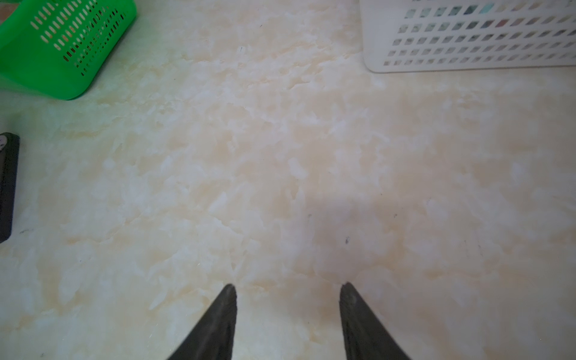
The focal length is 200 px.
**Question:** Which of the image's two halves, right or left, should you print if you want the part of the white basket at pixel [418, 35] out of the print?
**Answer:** Left.

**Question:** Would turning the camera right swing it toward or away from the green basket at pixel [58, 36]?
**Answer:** Away from.

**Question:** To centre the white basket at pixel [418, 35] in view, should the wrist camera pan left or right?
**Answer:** Right.

